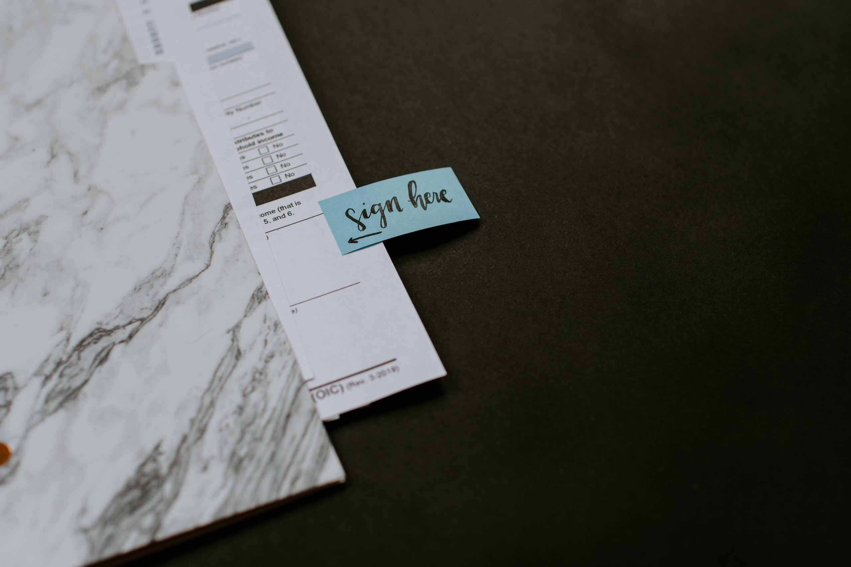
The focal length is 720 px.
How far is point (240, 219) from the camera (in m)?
0.219
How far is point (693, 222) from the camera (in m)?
0.224
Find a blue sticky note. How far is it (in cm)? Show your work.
Pixel: (396, 208)
Endpoints: (327, 224), (465, 193)
Apparent size = √((465 − 327)² + (224 − 193)²) = 141 px
Actual size ≈ 4.3 cm
Distance from the camera = focal length × actual size ÷ apparent size = 720 × 4.3 ÷ 141 = 22.0 cm
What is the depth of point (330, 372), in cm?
19.6
